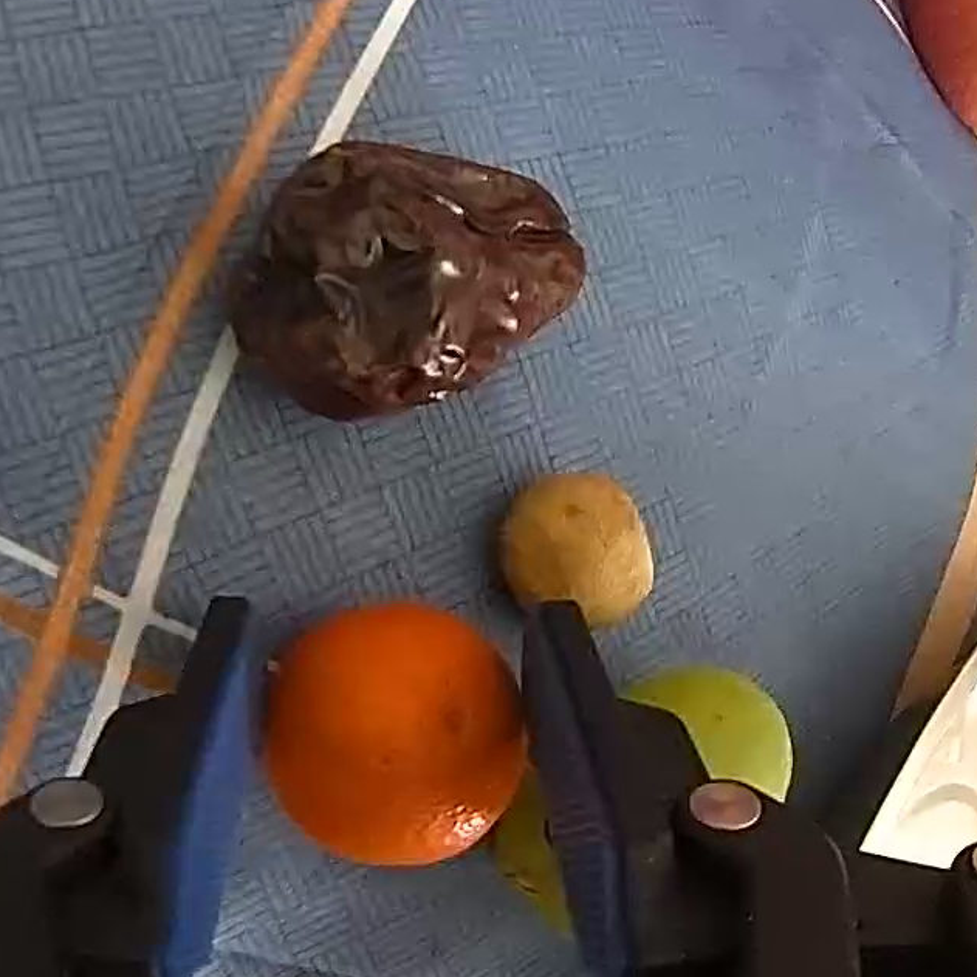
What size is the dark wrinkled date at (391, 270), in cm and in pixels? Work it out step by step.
Physical span ≈ 3.7 cm
Edge pixels: (298, 164), (487, 378)
Span in pixels = √((487 − 298)² + (378 − 164)²) = 286 px
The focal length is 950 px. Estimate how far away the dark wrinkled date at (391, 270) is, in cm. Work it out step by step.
Depth = focal length × physical span ÷ span in pixels = 950 × 3.7 ÷ 286 = 12.3 cm
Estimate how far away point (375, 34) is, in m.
0.149
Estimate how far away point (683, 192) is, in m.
0.177
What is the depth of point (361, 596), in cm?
13.9
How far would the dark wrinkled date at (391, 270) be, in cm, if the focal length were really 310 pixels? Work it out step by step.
Depth = focal length × physical span ÷ span in pixels = 310 × 3.7 ÷ 286 = 4.0 cm
